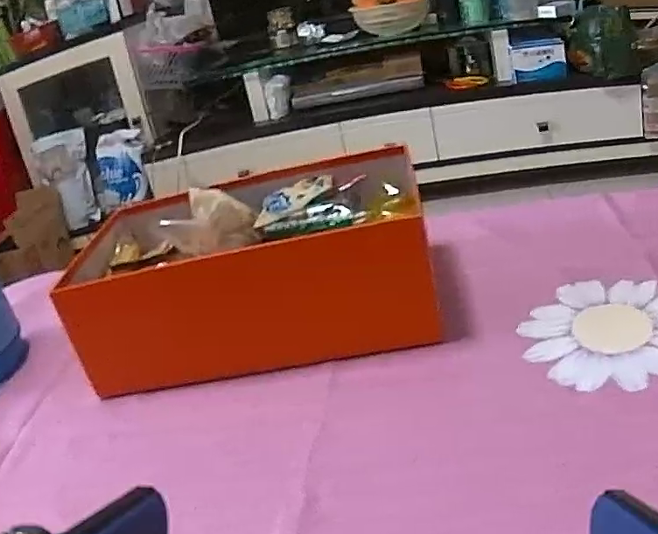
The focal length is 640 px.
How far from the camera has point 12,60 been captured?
1.881 m

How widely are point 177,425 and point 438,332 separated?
19.8cm

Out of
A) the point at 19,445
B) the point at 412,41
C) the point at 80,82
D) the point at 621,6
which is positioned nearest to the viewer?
the point at 19,445

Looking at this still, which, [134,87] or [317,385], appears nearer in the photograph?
[317,385]

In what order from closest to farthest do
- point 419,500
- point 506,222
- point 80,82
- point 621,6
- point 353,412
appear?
point 419,500 < point 353,412 < point 506,222 < point 621,6 < point 80,82

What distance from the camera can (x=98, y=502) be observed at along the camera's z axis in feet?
1.280

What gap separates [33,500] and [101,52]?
64.40 inches

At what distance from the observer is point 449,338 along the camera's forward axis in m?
0.466

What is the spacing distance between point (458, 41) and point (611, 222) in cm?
125.5

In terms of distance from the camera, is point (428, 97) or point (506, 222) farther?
point (428, 97)

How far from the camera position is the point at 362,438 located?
1.279 feet

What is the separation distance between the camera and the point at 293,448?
0.396 m

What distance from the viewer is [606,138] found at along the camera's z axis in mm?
1600

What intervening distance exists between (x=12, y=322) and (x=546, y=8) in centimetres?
148.4

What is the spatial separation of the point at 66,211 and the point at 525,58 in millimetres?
1388

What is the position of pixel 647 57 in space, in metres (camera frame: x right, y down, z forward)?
(0.837, -0.587, 1.543)

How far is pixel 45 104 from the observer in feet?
6.222

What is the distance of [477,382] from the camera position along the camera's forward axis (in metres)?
0.413

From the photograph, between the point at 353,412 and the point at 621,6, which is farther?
the point at 621,6

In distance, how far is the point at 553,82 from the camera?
5.172ft

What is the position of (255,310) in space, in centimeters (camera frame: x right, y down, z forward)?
(-5.1, 3.0, 45.3)

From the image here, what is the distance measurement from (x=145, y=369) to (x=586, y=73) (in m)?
1.472

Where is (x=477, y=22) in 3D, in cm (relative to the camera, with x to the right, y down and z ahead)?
(37.8, -65.7, 161.7)
